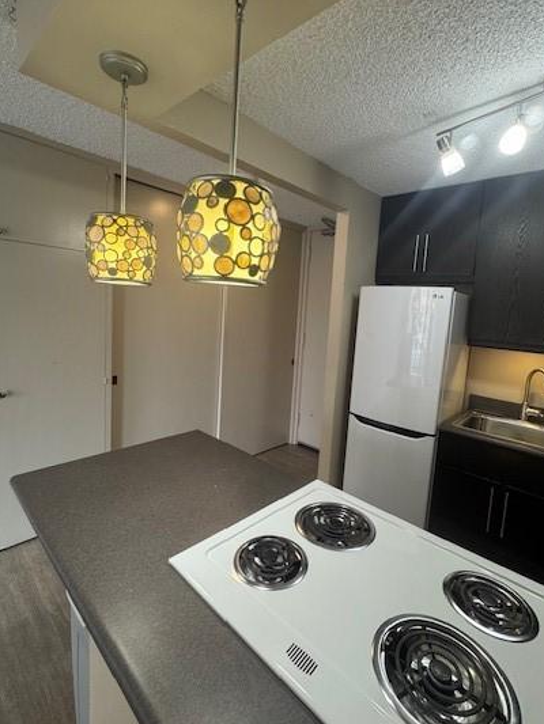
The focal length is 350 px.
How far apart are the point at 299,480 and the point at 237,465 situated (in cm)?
27

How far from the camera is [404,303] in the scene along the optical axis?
2149 millimetres

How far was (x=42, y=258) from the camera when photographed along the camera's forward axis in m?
1.97

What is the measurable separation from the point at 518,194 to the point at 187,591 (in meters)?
2.47

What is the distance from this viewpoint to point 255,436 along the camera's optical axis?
357 cm

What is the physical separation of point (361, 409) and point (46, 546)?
187cm

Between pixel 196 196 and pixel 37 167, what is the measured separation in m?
1.82

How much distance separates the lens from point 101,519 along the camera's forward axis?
1083mm

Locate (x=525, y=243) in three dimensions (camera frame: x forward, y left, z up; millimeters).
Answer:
(1970, -1461, 687)

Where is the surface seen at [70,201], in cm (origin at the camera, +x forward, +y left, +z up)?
(202, 116, 93)

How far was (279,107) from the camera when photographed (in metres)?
1.41

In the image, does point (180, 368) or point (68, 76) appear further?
point (180, 368)

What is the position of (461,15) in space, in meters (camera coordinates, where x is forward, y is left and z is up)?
(0.90, -0.51, 0.94)

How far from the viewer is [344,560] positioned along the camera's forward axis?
3.06ft

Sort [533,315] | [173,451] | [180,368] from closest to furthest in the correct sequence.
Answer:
[173,451]
[533,315]
[180,368]

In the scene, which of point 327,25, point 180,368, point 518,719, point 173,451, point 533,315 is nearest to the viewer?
point 518,719

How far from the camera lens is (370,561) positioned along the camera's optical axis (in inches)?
36.8

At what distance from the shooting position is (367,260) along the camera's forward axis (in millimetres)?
2518

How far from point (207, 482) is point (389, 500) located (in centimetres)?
145

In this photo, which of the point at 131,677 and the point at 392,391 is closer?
the point at 131,677

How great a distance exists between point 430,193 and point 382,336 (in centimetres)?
101

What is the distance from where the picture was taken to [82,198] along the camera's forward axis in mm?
2059

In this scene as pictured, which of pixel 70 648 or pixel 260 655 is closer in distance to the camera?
pixel 260 655
